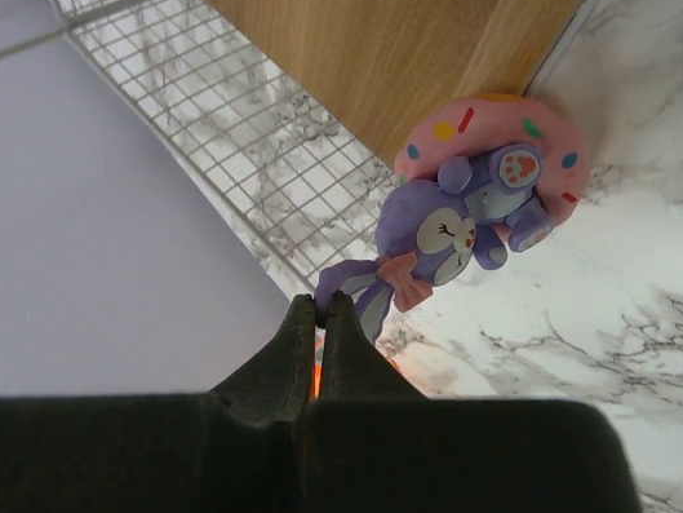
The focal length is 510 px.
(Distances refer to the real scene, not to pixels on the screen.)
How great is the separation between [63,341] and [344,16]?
400 millimetres

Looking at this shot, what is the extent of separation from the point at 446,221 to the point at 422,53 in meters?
0.072

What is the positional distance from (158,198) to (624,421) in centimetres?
44.6

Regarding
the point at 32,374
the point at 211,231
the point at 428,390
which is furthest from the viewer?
the point at 211,231

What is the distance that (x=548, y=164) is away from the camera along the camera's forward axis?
149 millimetres

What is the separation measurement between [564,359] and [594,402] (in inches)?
1.11

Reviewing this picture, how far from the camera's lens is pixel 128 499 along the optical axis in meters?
0.031

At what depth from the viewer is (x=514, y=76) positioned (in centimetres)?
16.2

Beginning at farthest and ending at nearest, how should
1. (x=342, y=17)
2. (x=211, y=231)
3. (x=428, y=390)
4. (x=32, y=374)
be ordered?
(x=211, y=231) > (x=32, y=374) > (x=428, y=390) > (x=342, y=17)

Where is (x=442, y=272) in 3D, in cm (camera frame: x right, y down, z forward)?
(3.0, 0.5, 15.1)

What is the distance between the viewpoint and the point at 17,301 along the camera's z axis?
0.452 meters

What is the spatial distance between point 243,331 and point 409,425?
50.1cm

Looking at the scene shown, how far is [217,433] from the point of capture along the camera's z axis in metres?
0.040

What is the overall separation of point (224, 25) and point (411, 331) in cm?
23.2

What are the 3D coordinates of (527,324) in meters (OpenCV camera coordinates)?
(0.095, 0.035, 0.259)

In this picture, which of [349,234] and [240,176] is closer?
[349,234]

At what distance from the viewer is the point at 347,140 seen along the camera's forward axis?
0.274 m

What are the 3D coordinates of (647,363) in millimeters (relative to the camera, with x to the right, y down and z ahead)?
(131, 46, 215)

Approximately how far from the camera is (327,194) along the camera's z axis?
326 mm

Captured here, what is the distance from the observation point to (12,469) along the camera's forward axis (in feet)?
0.104

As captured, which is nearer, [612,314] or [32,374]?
[612,314]

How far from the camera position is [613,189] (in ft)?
0.578

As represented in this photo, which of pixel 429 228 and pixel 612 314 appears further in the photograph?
pixel 612 314
